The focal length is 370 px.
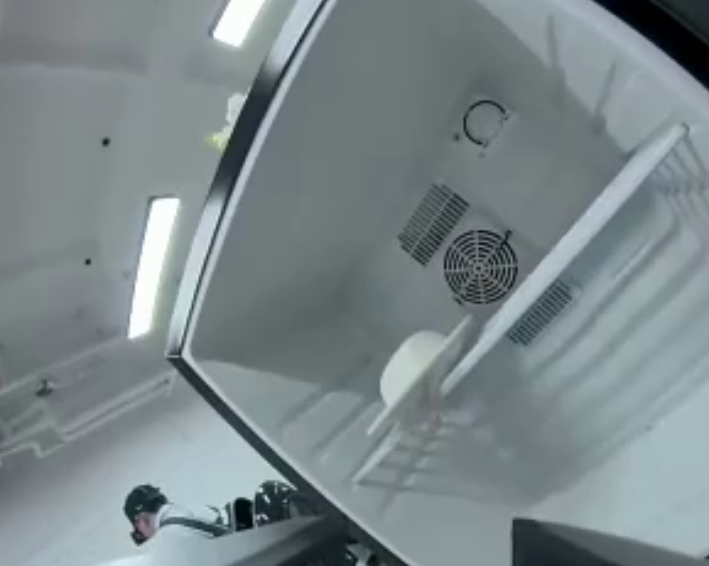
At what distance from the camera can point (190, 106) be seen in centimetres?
313.7

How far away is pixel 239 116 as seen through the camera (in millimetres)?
248

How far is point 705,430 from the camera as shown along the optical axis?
0.209 meters

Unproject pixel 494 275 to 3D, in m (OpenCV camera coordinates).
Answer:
(0.146, -0.010, 0.374)

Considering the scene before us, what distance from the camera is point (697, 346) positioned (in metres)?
0.275

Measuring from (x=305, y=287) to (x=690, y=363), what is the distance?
16.78 inches

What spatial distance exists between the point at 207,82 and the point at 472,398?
139.70 inches

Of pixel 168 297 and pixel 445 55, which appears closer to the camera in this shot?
pixel 445 55

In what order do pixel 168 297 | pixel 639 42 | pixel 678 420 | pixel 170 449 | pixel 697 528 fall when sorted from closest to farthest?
pixel 639 42
pixel 697 528
pixel 678 420
pixel 170 449
pixel 168 297

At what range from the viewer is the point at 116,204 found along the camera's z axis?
315.3 centimetres

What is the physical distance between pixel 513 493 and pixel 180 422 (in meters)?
4.157

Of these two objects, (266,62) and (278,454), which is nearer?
(266,62)

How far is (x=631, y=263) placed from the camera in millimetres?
307

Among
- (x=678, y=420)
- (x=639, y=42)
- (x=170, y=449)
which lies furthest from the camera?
(x=170, y=449)

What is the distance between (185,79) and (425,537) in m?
3.590

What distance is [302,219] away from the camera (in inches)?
13.14

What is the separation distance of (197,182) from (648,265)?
12.866ft

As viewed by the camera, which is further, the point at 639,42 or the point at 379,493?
the point at 379,493

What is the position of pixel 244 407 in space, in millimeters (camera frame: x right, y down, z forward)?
(-102, 109, 324)

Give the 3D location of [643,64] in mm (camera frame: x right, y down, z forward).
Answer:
(126, -108, 131)

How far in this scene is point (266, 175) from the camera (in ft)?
0.873

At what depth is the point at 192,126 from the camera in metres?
3.264

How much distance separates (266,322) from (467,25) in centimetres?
32.4
